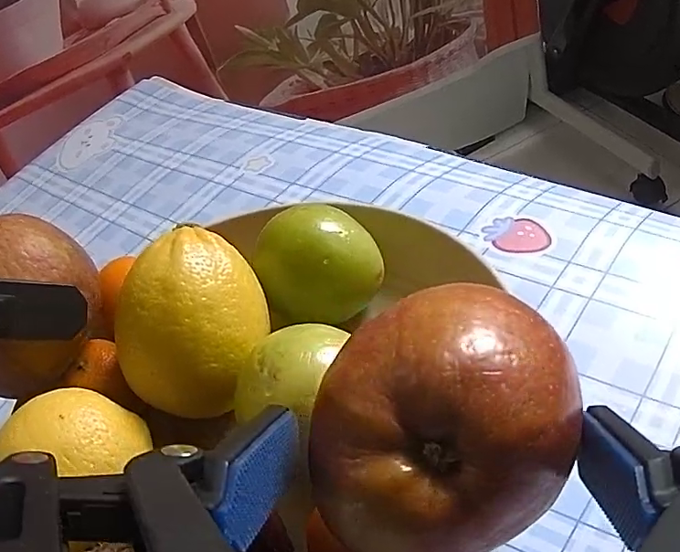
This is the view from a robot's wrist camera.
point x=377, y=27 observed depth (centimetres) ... 88.5
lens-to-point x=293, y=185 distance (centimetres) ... 34.9
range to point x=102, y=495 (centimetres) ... 8.9
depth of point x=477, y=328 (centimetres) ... 12.1
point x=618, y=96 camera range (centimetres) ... 104.8
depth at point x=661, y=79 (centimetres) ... 94.4
